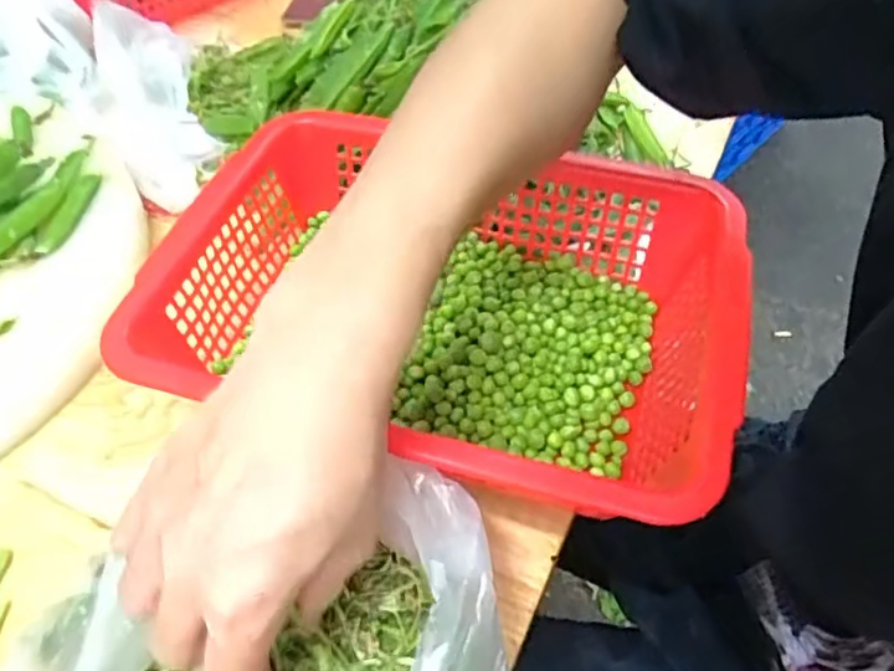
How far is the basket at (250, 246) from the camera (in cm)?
39.7
